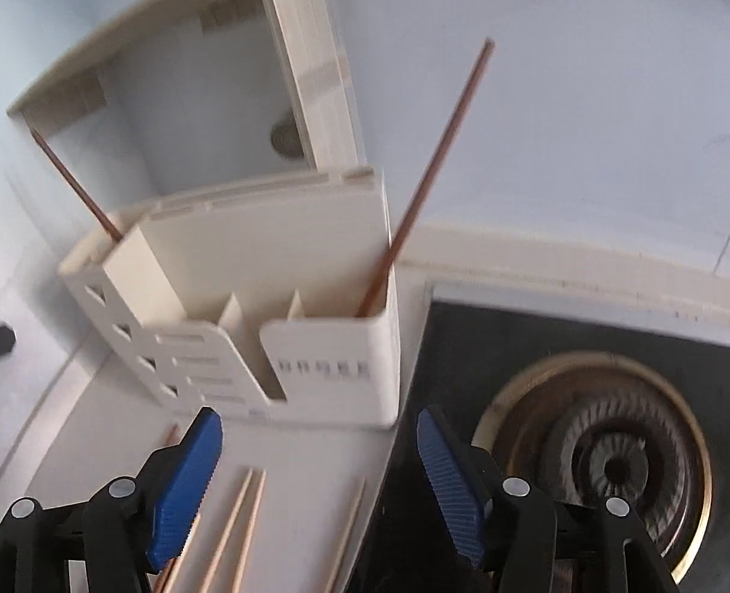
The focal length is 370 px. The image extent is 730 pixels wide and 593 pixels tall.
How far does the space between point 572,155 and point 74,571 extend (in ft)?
1.847

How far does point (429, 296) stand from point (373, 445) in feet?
0.536

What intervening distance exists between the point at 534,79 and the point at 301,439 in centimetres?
35.6

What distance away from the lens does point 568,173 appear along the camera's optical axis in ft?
0.977

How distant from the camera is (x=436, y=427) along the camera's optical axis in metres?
0.098

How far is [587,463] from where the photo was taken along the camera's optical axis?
20.3 centimetres

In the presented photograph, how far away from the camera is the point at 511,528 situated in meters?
0.062

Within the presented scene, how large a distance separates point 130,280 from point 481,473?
226 mm

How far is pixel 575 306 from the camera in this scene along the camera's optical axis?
1.091 ft

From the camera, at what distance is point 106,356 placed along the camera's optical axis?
1.099 ft

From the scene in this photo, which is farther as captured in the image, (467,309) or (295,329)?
(467,309)

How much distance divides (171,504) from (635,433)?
0.965 feet

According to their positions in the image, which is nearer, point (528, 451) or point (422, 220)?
point (528, 451)

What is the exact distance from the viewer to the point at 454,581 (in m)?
0.179

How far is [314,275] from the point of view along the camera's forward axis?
9.06 inches

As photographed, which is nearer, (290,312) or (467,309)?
(290,312)

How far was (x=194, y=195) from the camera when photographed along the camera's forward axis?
221 millimetres

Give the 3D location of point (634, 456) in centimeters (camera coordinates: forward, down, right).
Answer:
(19.6, 10.9, 20.1)

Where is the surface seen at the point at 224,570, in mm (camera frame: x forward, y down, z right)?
(197, 197, -98)

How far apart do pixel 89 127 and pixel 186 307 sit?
0.273m

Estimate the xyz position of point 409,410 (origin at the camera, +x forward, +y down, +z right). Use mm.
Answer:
(278, 88, 36)
